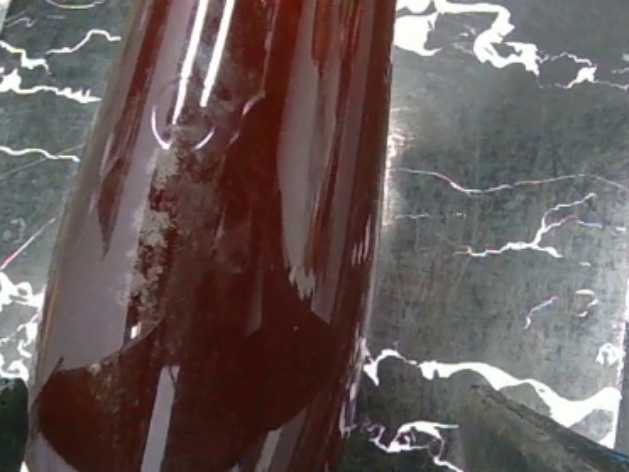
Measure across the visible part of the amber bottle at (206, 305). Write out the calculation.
Real span ≈ 6.4 cm
Edges: (49, 282), (361, 328)
Span in pixels = √((361 − 49)² + (328 − 282)²) = 315 px
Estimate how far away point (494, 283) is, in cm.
23.2
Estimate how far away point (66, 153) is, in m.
0.293
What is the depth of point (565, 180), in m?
0.230
